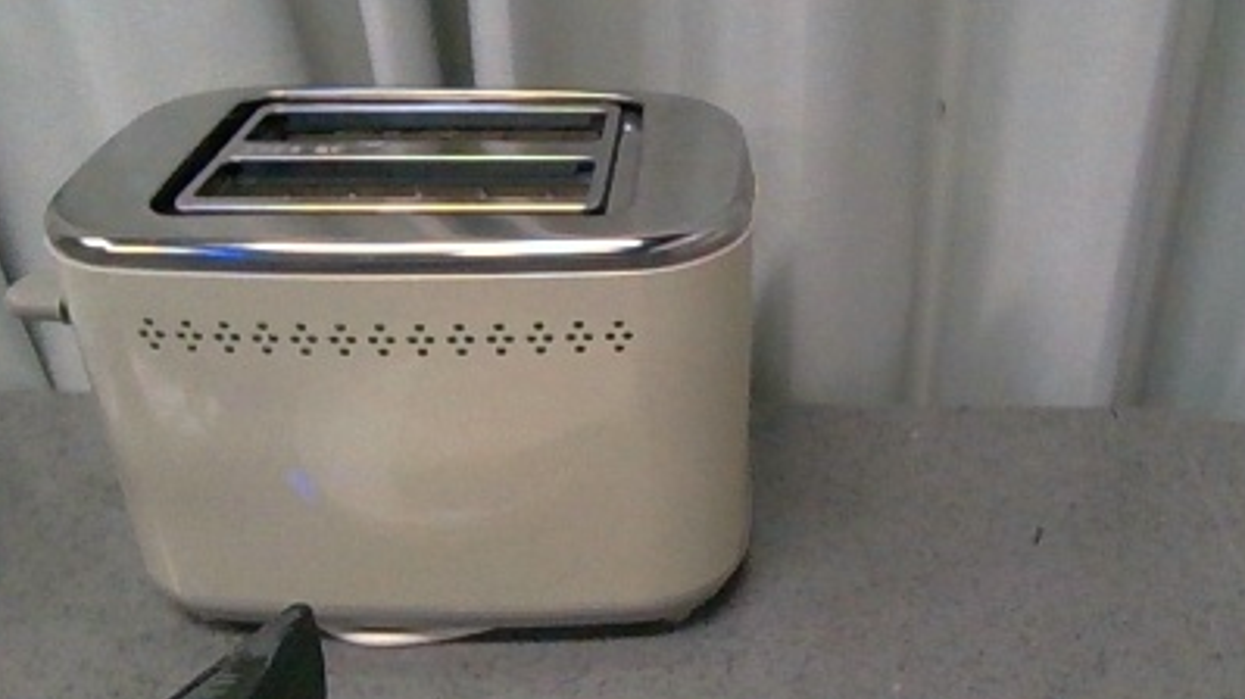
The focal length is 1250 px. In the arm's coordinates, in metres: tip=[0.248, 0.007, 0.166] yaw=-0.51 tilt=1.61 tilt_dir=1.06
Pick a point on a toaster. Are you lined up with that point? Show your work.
Toaster: at (416, 344)
Where the gripper would land if lowered vertically: below the image
Gap right in the image ≈ -0.111 m
Gap up in the image ≈ 0.299 m
Image right, in the arm's axes = (cos(yaw), sin(yaw)) = (cos(-0.51), sin(-0.51)) = (0.873, -0.488)
Image up, in the arm's axes = (-sin(yaw), cos(yaw)) = (0.488, 0.873)
Move = gap right * image right + gap up * image up = -0.111 * (0.873, -0.488) + 0.299 * (0.488, 0.873) = (0.049, 0.315) m
Target = tip + move = (0.248, 0.007) + (0.049, 0.315) = (0.297, 0.322) m
Length of the move = sqrt(0.049^2 + 0.315^2) = 0.319 m
Lined up (within 0.02 m)? 0.319 >= 0.02, so no
